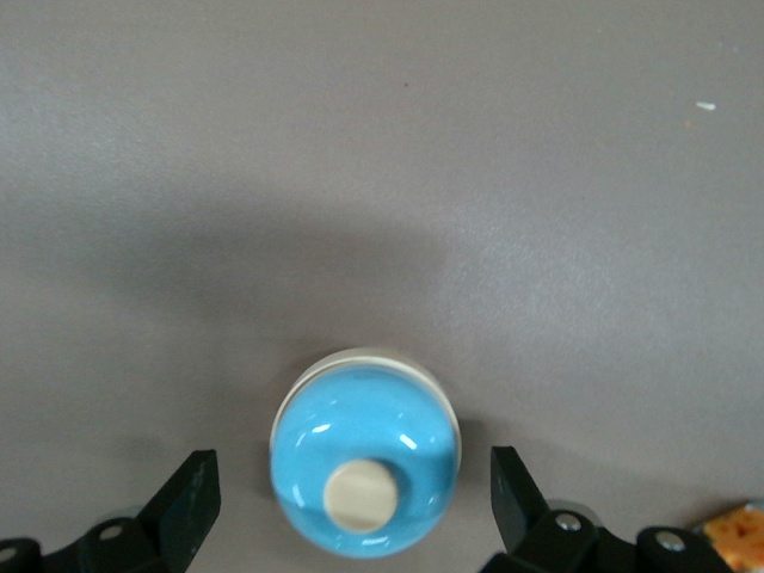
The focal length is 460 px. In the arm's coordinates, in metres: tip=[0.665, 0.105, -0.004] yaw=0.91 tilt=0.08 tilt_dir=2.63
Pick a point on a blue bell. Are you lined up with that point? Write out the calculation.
Blue bell: pixel (364, 469)
Going straight down, the gripper lands at: (354, 456)
Error right in the image ≈ 0.005 m
Error up in the image ≈ 0.011 m (measured parallel to the ground, though from here the point appears below the landing spot)
Image right, in the arm's axes = (cos(yaw), sin(yaw)) = (cos(0.91), sin(0.91)) = (0.614, 0.790)
Image up, in the arm's axes = (-sin(yaw), cos(yaw)) = (-0.790, 0.614)
Move = error right * image right + error up * image up = 0.005 * (0.614, 0.790) + 0.011 * (-0.790, 0.614) = (-0.006, 0.011) m
Target = tip + move = (0.665, 0.105) + (-0.006, 0.011) = (0.659, 0.116) m
Length of the move = sqrt((-0.006)^2 + 0.011^2) = 0.013 m
Lined up (within 0.02 m)? 0.013 < 0.02, so yes
